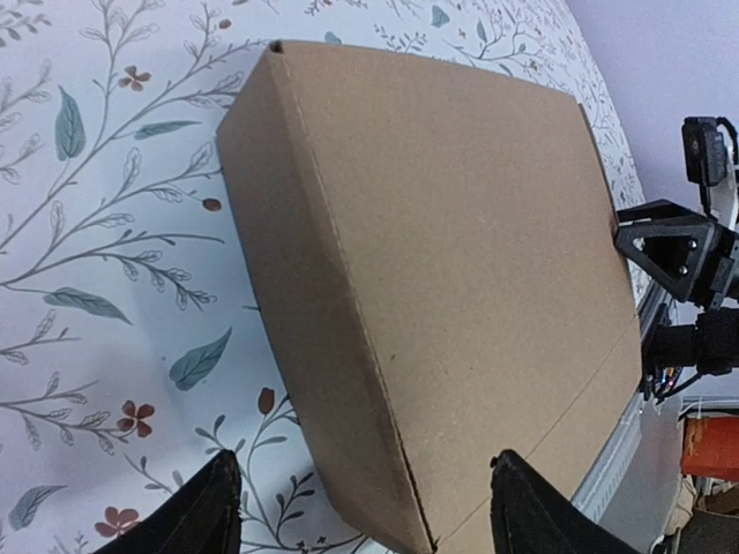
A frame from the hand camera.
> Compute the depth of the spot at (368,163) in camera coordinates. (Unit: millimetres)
123 millimeters.
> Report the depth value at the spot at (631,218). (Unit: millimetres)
269 millimeters.
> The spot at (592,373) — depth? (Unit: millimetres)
201 millimeters.
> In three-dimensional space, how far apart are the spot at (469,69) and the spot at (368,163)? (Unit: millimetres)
93 millimeters.
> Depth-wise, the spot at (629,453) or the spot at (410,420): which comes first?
The spot at (410,420).
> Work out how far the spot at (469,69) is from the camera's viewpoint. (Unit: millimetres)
170 millimeters.
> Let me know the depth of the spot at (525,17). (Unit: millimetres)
383 millimeters.
